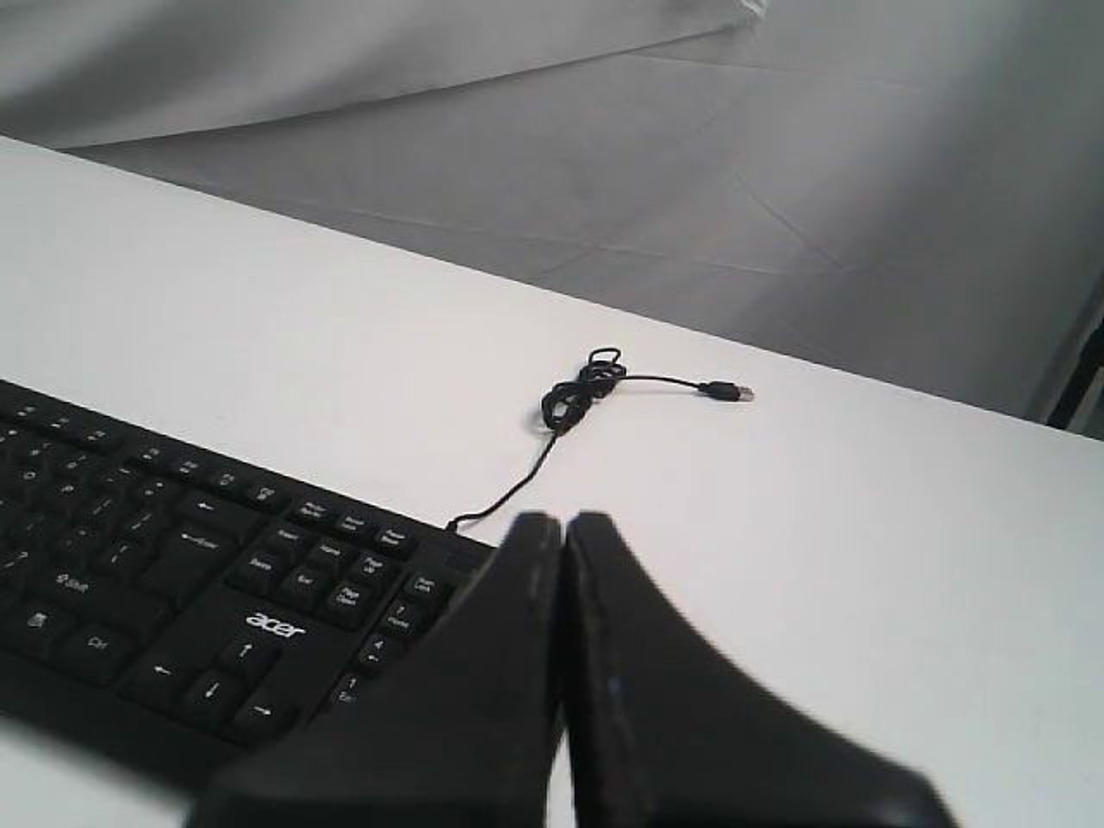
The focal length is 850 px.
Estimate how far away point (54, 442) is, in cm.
38.0
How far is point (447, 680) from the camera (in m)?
0.072
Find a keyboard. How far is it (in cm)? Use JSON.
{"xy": [200, 602], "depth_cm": 32.4}
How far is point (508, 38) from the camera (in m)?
0.974
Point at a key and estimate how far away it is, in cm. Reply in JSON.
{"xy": [94, 654], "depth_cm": 29.3}
